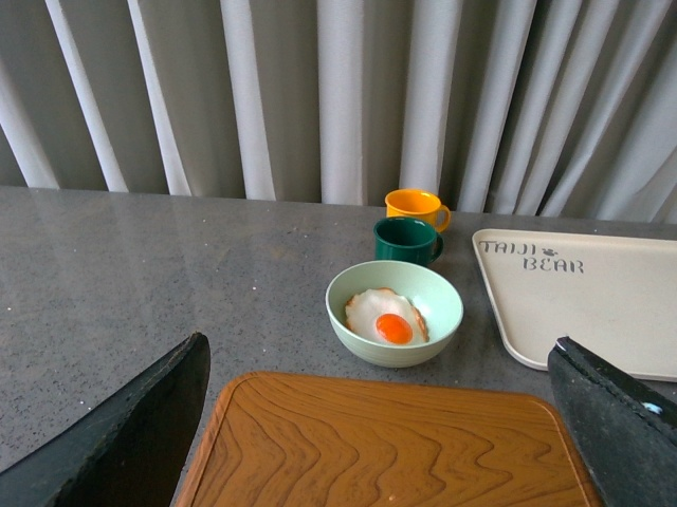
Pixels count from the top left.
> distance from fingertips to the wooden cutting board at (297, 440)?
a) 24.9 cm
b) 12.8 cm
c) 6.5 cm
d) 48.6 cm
a
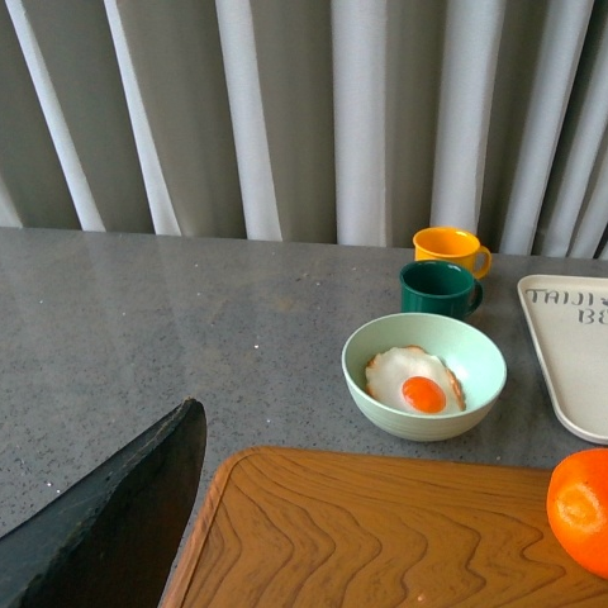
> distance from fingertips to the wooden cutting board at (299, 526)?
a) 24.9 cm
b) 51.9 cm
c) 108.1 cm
a
